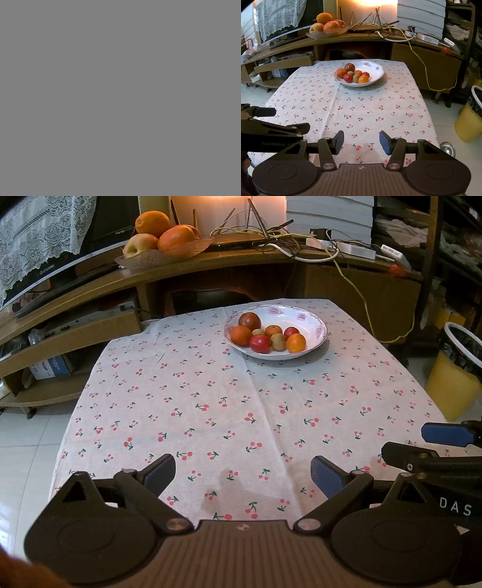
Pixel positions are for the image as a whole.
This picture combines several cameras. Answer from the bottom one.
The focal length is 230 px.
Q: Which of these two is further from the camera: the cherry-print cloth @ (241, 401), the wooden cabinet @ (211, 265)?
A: The wooden cabinet
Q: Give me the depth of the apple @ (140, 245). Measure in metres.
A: About 0.350 metres
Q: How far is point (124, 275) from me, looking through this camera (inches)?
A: About 16.0 inches
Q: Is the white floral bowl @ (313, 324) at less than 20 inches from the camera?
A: Yes
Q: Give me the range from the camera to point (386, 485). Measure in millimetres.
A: About 80 millimetres
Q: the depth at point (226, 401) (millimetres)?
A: About 302 millimetres
